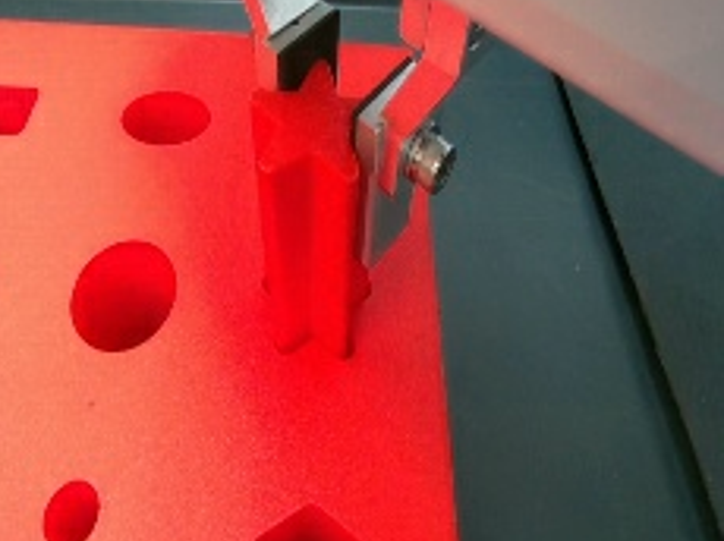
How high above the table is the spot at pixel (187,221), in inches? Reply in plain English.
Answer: Its height is 2.0 in.
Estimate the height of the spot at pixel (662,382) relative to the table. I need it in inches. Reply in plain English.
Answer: It's 0.0 in up.
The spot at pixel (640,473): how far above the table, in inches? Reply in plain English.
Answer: It's 0.0 in up.
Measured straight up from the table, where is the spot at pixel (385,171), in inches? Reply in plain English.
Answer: It's 4.4 in up.
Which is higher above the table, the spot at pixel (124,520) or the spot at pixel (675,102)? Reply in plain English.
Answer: It's the spot at pixel (675,102).
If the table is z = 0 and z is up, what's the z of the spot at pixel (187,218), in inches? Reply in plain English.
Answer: Its height is 2.0 in.
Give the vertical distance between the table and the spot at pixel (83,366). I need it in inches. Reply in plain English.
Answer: It's 2.0 in up.
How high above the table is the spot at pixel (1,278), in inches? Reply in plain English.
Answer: It's 2.0 in up.
